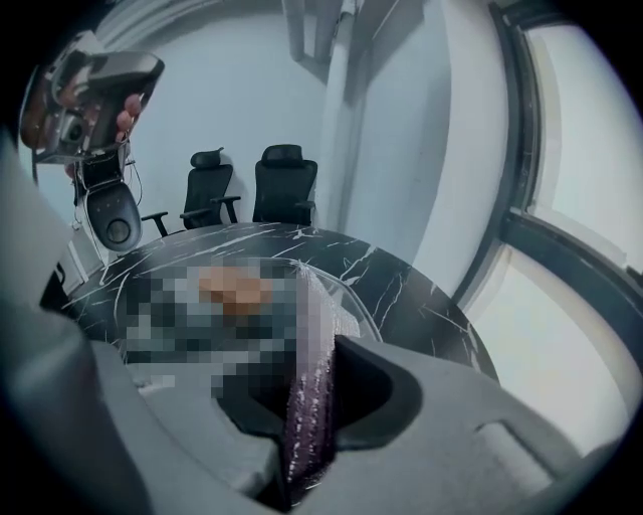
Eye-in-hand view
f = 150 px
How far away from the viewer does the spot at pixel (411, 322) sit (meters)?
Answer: Measured from the camera, the spot at pixel (411, 322) is 0.192 meters away.
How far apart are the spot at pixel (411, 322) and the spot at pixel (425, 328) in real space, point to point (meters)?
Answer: Straight-line distance, the spot at pixel (411, 322) to the spot at pixel (425, 328): 0.023 meters.
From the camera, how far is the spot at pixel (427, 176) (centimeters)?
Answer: From the lens, the spot at pixel (427, 176) is about 28.7 centimeters away.
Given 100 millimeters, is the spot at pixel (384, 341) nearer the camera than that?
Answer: no
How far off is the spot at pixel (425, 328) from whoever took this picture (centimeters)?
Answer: Measured from the camera, the spot at pixel (425, 328) is 18.2 centimeters away.
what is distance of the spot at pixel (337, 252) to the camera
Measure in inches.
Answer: From the viewpoint of this photo, the spot at pixel (337, 252) is 14.6 inches away.
